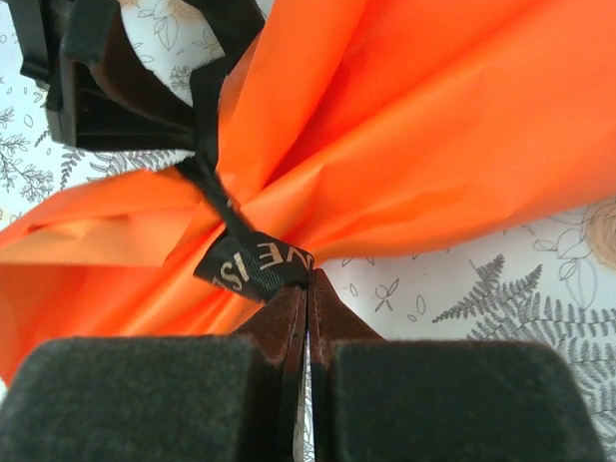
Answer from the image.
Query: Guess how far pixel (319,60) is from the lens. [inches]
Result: ~6.5 in
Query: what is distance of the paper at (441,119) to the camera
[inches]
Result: ~6.0 in
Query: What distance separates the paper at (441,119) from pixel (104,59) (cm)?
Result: ~12.0 cm
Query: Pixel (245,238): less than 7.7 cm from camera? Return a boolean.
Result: false
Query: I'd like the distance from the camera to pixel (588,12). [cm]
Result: ~14.5 cm
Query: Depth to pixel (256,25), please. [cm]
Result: ~23.1 cm
